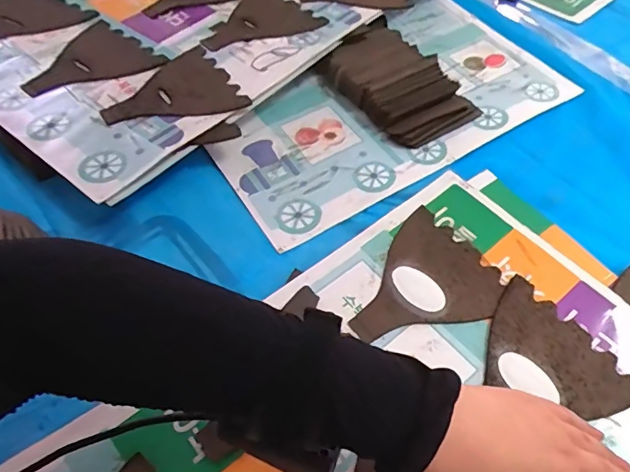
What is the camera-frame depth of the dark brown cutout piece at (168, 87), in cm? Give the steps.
Opposite edges: (101, 116), (251, 100)
Real span parallel to the image plane ≈ 15.2 cm
Apparent span = √((251 − 101)² + (116 − 100)²) = 151 px
Focal length ≈ 480 px
Distance from the camera = focal length × real span / apparent span = 480 × 15.2 / 151 = 48.3 cm
